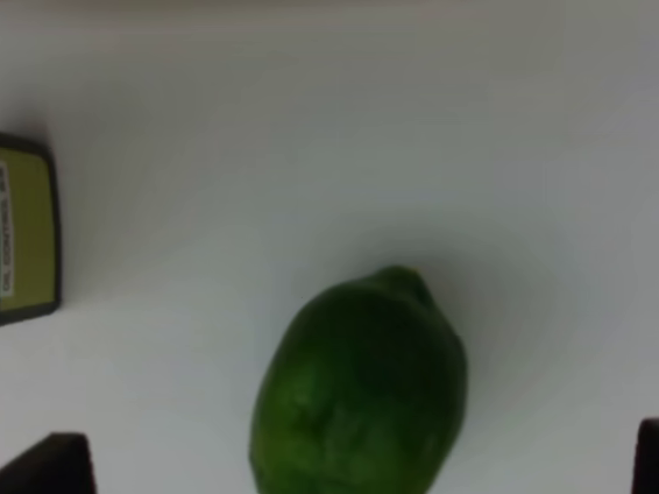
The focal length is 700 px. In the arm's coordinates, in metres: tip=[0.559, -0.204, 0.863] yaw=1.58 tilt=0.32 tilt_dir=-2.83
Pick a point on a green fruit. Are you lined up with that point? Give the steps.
Green fruit: at (359, 404)
Going straight down, the gripper lands at: (381, 364)
Error right in the image ≈ -0.007 m
Error up in the image ≈ -0.011 m
Image right, in the arm's axes = (cos(yaw), sin(yaw)) = (cos(1.58), sin(1.58)) = (-0.009, 1.000)
Image up, in the arm's axes = (-sin(yaw), cos(yaw)) = (-1.000, -0.009)
Move = error right · image right + error up · image up = -0.007 · (-0.009, 1.000) + (-0.011) · (-1.000, -0.009) = (0.011, -0.007) m
Goal = tip + move = (0.559, -0.204) + (0.011, -0.007) = (0.570, -0.211) m
Length of the move = √(0.011² + (-0.007)²) = 0.013 m
Lined up (within 0.02 m)? 0.013 < 0.02, so yes
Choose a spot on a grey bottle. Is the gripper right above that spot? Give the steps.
Grey bottle: at (7, 230)
Going straight down, the gripper lands at: (381, 364)
Error right in the image ≈ -0.124 m
Error up in the image ≈ 0.039 m
Image right, in the arm's axes = (cos(yaw), sin(yaw)) = (cos(1.58), sin(1.58)) = (-0.009, 1.000)
Image up, in the arm's axes = (-sin(yaw), cos(yaw)) = (-1.000, -0.009)
Move = error right · image right + error up · image up = -0.124 · (-0.009, 1.000) + 0.039 · (-1.000, -0.009) = (-0.038, -0.124) m
Goal = tip + move = (0.559, -0.204) + (-0.038, -0.124) = (0.521, -0.328) m
Length of the move = √((-0.038)² + (-0.124)²) = 0.130 m
Lined up (within 0.02 m)? 0.130 ≥ 0.02, so no
